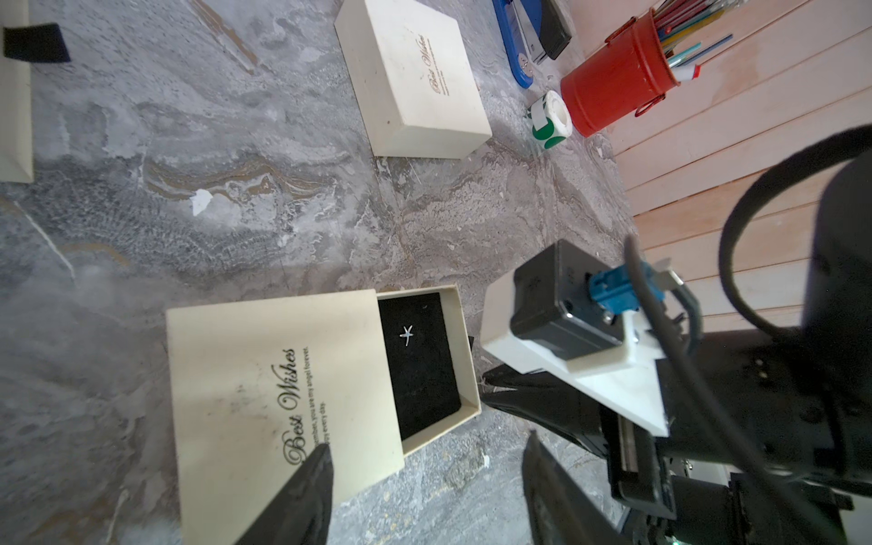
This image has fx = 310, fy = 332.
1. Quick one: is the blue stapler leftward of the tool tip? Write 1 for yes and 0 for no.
0
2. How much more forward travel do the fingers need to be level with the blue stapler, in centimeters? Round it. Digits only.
35
